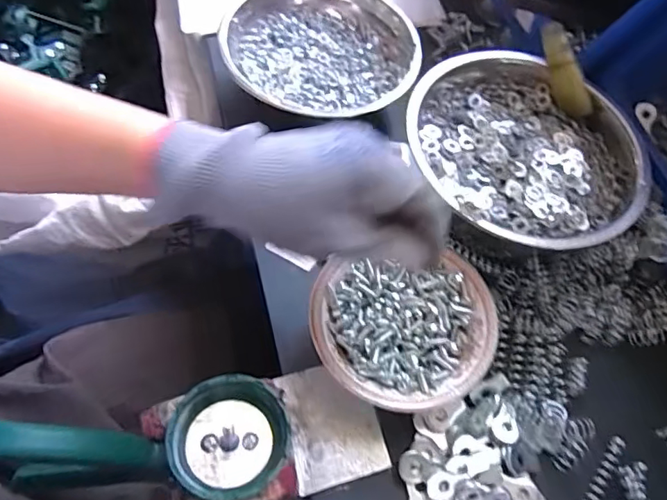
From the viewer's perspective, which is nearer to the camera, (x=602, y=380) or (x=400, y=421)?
(x=400, y=421)

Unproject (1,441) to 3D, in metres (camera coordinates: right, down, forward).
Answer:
(-0.157, 0.091, 0.262)

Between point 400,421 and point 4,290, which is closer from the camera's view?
point 400,421

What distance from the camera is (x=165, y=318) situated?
52.9 cm

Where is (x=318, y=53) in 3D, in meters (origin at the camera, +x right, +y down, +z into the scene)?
(-0.012, -0.181, 0.483)

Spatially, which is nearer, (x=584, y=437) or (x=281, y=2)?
(x=584, y=437)

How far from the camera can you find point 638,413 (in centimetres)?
36.4

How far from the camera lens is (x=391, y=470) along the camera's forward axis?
33.3 cm

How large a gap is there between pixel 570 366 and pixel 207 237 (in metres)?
0.469

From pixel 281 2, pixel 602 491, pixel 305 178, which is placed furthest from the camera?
pixel 281 2

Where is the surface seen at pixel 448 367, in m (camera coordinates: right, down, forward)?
(0.077, 0.078, 0.337)

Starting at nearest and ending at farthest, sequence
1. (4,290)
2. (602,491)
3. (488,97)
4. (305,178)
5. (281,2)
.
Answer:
(305,178)
(602,491)
(488,97)
(281,2)
(4,290)

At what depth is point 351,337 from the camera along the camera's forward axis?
1.100ft

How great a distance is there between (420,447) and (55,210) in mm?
412

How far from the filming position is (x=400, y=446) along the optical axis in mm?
338

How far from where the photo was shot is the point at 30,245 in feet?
1.761

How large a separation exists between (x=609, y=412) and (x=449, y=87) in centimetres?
28.2

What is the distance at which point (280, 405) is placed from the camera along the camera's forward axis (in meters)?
0.298

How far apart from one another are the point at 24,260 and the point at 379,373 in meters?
0.541

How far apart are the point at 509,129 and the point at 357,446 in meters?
0.266

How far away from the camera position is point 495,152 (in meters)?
0.394

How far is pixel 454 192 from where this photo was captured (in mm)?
367

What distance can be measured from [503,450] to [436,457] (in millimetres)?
46
